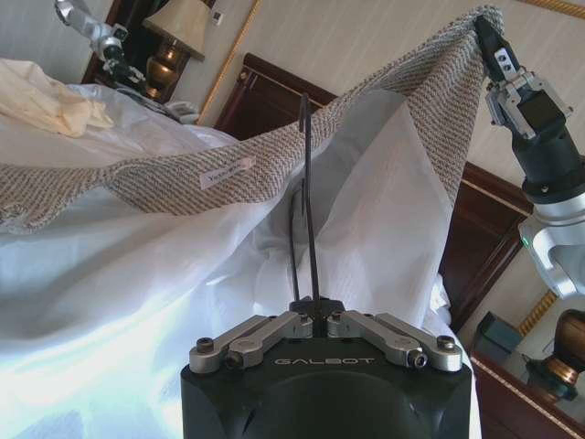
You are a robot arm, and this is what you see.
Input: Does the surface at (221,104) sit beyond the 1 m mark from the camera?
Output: yes
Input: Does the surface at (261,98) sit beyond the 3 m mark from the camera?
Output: no
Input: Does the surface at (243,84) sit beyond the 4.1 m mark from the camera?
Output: no
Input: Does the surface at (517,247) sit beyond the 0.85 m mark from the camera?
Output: yes
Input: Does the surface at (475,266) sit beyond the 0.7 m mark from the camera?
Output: yes
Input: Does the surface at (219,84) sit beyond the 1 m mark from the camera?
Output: yes
